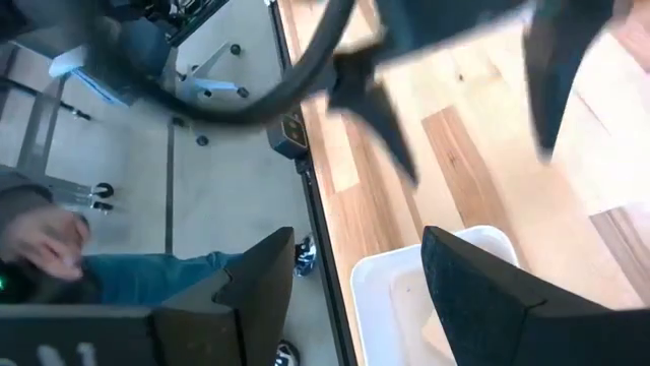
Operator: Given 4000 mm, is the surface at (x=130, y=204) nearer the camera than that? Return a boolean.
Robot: True
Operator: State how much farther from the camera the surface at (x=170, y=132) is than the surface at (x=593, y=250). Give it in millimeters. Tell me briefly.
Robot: Around 2153 mm deeper.
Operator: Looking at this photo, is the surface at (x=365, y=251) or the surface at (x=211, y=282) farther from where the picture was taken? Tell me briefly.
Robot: The surface at (x=365, y=251) is more distant.
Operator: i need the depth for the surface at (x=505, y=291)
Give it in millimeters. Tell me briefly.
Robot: Approximately 63 mm.
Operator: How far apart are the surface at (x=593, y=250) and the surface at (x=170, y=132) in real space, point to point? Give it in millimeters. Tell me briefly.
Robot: Looks like 2592 mm.
